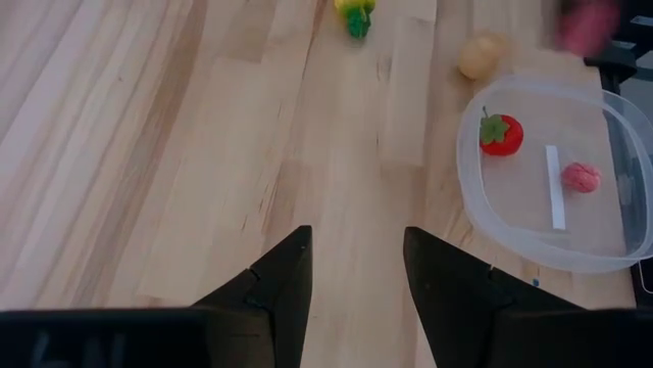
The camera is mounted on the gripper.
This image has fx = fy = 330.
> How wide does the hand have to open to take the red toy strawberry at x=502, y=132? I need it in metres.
around 0.039 m
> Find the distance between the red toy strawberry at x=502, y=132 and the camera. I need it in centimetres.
around 30.6 cm
